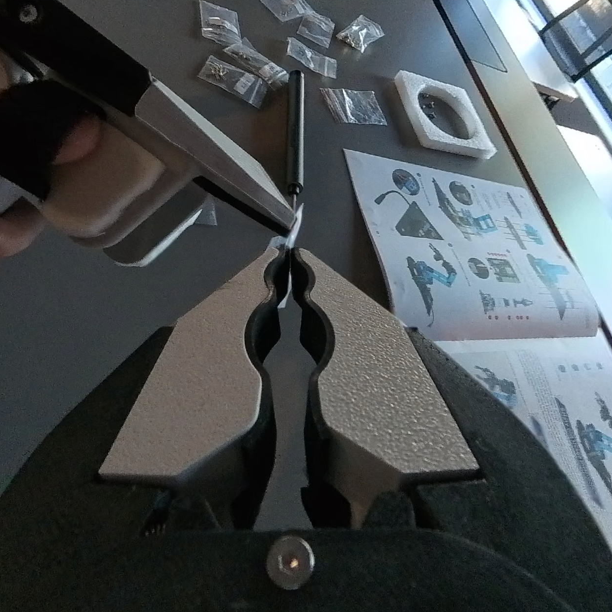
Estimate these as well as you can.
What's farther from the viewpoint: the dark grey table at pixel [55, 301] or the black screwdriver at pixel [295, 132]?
Out of the dark grey table at pixel [55, 301] and the black screwdriver at pixel [295, 132], the one further from the camera is the black screwdriver.
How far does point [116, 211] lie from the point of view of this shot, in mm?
The camera is separated from point [116, 211] by 130 mm.
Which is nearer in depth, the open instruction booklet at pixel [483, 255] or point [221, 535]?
The open instruction booklet at pixel [483, 255] and point [221, 535] differ in depth, and the closer of them is point [221, 535].
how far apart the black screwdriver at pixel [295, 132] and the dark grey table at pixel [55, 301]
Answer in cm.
In the real scene, the black screwdriver at pixel [295, 132] and the dark grey table at pixel [55, 301] are separated by 25 cm, point to point.
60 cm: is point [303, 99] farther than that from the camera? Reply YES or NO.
NO
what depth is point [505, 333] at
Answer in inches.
The distance between the lens and point [505, 333] is 15 in.
